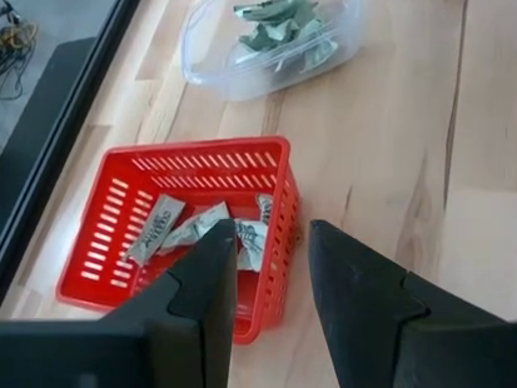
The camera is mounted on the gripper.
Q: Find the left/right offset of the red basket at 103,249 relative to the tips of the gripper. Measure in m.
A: left by 0.107 meters
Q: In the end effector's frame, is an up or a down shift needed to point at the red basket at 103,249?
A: down
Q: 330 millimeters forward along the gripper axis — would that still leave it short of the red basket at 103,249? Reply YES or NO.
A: NO
